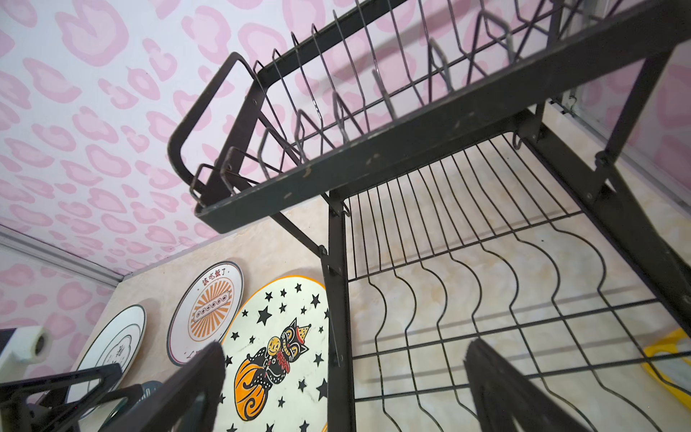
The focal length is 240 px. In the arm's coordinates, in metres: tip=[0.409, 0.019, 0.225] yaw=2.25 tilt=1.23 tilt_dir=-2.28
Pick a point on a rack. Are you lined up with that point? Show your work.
Rack: at (387, 141)
Spot straight below the gripper: (438, 406)
Offset right in the image ≈ 0.040 m (measured parallel to the ground, though from here the point appears left of the landing spot)
Offset up in the image ≈ 0.067 m
Image right, in the arm's axes = (cos(yaw), sin(yaw)) = (cos(2.25), sin(2.25)) = (-0.628, 0.778)
Image up, in the arm's axes = (-sin(yaw), cos(yaw)) = (-0.778, -0.628)
Move = offset right × image right + offset up × image up = 0.040 × (-0.628, 0.778) + 0.067 × (-0.778, -0.628) = (-0.077, -0.011) m
Target = tip + move = (0.409, 0.019) + (-0.077, -0.011) = (0.332, 0.008) m
Distance to move = √((-0.077)² + (-0.011)²) = 0.078 m
Lined up (within 0.02 m)? 0.078 ≥ 0.02, so no
